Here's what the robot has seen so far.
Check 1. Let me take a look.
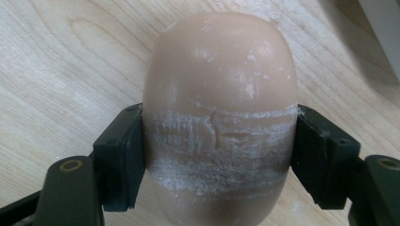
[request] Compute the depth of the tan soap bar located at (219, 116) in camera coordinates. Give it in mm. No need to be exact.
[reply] 67 mm
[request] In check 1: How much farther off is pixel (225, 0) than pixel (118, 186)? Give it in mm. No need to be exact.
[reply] 35 mm
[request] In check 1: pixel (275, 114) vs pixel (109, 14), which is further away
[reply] pixel (109, 14)
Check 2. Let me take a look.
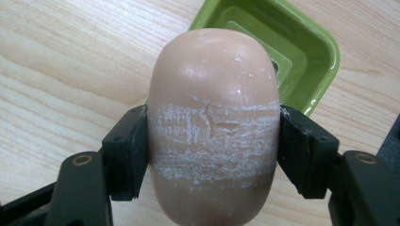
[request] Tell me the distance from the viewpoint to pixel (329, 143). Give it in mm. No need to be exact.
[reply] 66 mm
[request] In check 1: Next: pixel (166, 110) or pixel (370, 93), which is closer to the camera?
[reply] pixel (166, 110)
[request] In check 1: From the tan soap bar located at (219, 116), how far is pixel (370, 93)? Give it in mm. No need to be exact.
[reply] 103 mm
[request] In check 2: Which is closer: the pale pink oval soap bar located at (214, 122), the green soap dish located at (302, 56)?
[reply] the pale pink oval soap bar
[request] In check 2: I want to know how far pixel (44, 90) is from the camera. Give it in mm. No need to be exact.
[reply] 146 mm
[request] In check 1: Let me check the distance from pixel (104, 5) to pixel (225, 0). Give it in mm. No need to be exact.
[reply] 53 mm
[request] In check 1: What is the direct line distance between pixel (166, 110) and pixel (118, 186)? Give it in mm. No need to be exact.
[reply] 26 mm
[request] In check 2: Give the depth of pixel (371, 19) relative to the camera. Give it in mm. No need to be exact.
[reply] 165 mm
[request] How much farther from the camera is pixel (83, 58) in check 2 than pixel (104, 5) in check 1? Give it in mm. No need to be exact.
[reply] 45 mm
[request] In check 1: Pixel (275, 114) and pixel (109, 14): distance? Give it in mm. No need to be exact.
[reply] 82 mm
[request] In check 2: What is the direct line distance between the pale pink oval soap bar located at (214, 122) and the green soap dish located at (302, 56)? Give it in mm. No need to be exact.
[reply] 109 mm
